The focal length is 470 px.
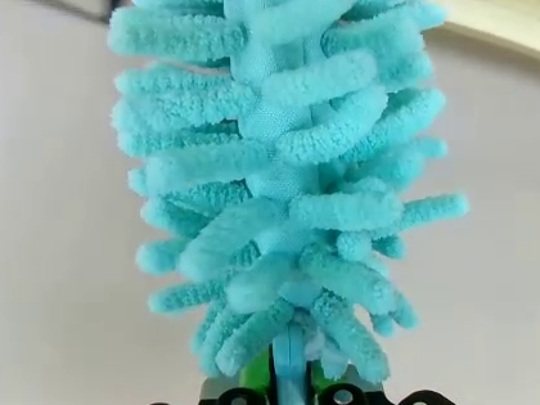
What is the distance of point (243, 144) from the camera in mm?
101

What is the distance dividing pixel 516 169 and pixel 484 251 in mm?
70

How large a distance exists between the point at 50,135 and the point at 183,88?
266 millimetres

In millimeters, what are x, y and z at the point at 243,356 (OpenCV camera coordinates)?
(-7, 37, 109)

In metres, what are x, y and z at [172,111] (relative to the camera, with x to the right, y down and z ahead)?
(-0.021, -0.020, 0.098)

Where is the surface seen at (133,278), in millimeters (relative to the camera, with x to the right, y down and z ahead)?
(-106, 57, 346)

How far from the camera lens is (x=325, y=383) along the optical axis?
112mm

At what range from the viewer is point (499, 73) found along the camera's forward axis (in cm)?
31.2

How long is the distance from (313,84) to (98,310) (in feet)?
1.043

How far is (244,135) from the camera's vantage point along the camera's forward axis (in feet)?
0.333

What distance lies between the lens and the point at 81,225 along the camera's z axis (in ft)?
1.101

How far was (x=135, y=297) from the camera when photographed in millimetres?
349

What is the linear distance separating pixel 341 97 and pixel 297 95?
1.1cm

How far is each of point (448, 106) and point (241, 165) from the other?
263mm

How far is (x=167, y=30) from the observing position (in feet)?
0.306

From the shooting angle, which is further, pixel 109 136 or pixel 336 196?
pixel 109 136

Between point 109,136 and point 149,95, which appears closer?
point 149,95

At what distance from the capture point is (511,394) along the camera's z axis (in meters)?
0.376

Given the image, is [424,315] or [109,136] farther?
[424,315]

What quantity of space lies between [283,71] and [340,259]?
46 mm

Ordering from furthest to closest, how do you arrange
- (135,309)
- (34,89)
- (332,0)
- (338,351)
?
(135,309) > (34,89) > (338,351) > (332,0)

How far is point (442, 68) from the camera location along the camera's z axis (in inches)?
12.26

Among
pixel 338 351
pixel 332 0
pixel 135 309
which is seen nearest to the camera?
pixel 332 0
